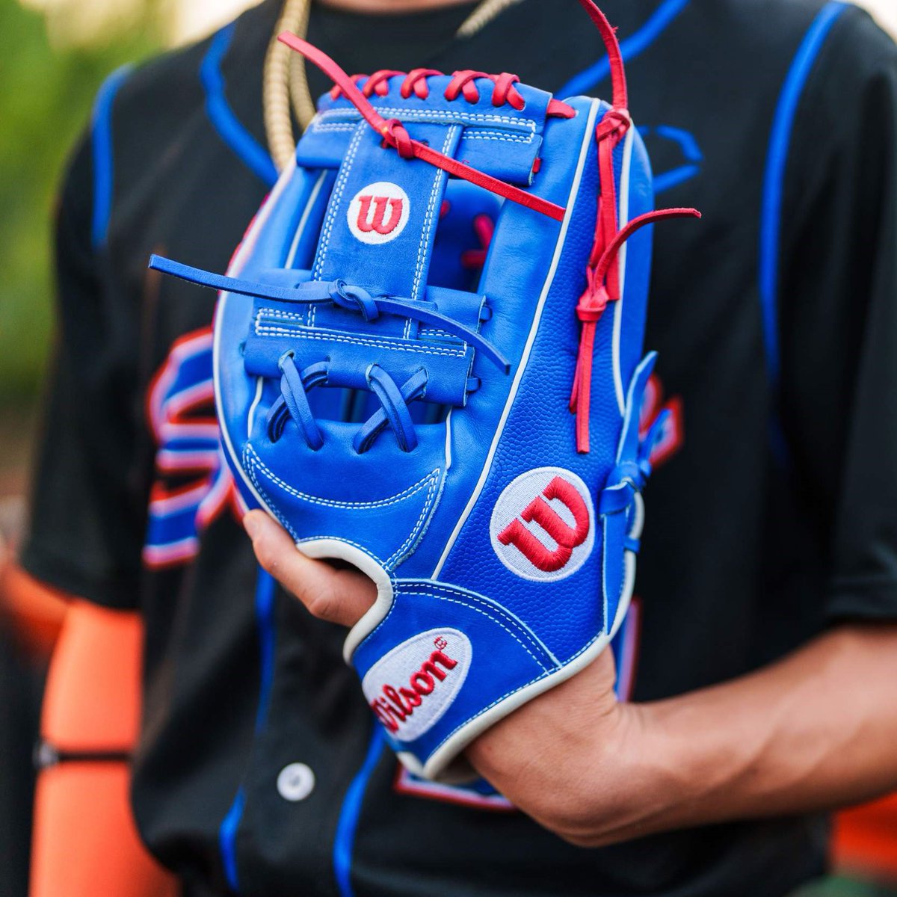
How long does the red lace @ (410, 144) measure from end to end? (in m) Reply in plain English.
Physically, the red lace @ (410, 144) is about 0.130 m in length.

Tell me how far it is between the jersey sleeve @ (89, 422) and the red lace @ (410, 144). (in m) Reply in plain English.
A string stretched from the jersey sleeve @ (89, 422) to the red lace @ (410, 144) would measure 0.323 m.

